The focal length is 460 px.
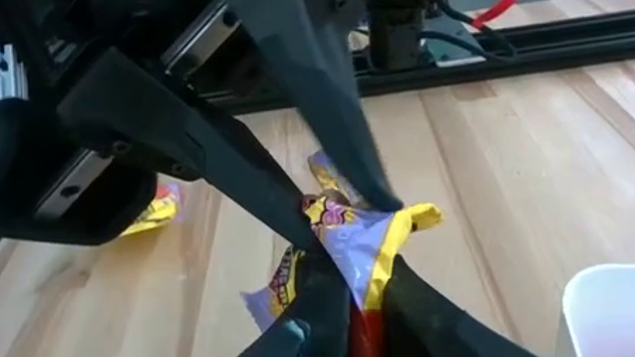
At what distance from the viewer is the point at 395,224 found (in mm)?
102

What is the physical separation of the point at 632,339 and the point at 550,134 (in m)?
0.223

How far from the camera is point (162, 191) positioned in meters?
0.384

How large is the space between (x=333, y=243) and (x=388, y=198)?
0.017 m

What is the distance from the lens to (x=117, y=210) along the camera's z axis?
176 mm

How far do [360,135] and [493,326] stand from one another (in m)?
0.189

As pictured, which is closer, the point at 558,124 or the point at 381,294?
the point at 381,294

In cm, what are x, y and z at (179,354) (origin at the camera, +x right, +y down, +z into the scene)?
(-8.2, 10.4, 26.7)

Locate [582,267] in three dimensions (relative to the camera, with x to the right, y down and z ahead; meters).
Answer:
(0.161, 0.054, 0.273)

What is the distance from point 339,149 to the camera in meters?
0.108

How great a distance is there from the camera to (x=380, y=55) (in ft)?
1.526

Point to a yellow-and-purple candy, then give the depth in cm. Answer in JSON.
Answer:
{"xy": [360, 256], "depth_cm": 9.6}

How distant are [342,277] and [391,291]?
0.011m

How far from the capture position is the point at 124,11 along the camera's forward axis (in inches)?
5.34

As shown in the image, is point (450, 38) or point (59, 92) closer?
point (59, 92)

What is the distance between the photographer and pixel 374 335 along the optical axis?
0.086 metres

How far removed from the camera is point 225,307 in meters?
0.291

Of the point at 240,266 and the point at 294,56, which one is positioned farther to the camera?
the point at 240,266
